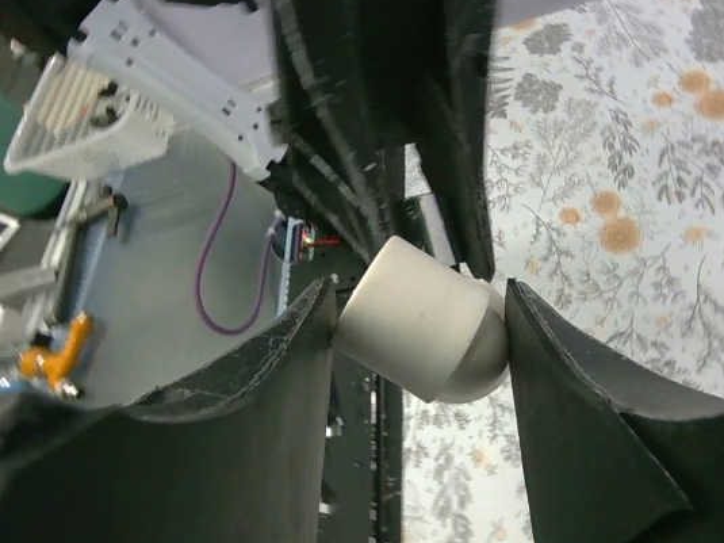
Would the right arm have the shorter reach to the basket at 79,114, if arms stood at the photo's left and right edges?
No

Does the part of the basket at 79,114 lie within pixel columns 0 to width / 2?
Yes

